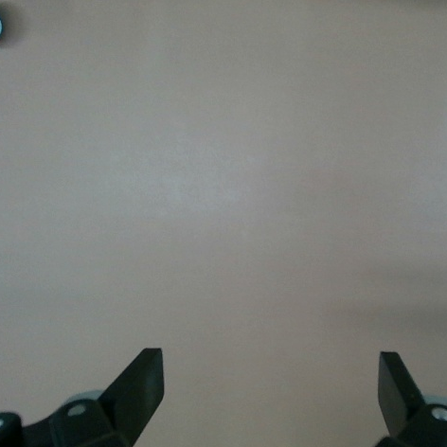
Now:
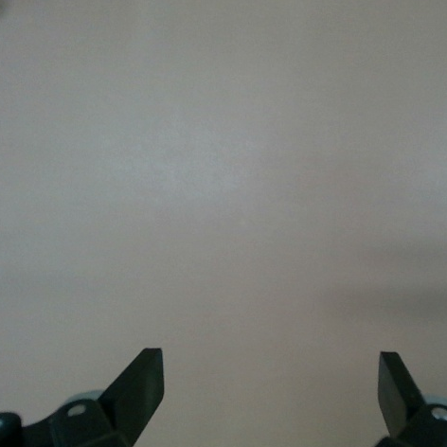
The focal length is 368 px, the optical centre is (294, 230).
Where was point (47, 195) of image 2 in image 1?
[56, 207]
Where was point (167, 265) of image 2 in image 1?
[170, 275]
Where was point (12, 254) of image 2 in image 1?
[21, 264]
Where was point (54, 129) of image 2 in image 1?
[65, 145]
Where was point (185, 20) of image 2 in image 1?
[191, 44]
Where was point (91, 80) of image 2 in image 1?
[101, 99]
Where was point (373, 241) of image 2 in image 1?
[369, 251]
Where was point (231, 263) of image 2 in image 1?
[232, 273]
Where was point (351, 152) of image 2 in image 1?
[347, 167]
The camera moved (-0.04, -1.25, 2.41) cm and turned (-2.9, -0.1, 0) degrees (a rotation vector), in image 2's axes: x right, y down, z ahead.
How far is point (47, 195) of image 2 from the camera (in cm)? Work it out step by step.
Same point in image 1: (56, 207)
Lens distortion: small
Without the rotation = (56, 207) rotated by (2.9, 0.1, 0) degrees = (56, 188)
Shift in x = 56 − 47 = 9 px, too small to triangulate
Estimated depth ≈ 60.3 cm
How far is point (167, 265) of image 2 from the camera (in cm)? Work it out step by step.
Same point in image 1: (170, 275)
Lens distortion: small
Without the rotation = (170, 275) rotated by (2.9, 0.1, 0) degrees = (171, 256)
Shift in y = 256 − 265 = -9 px, too small to triangulate
Estimated depth ≈ 61.0 cm
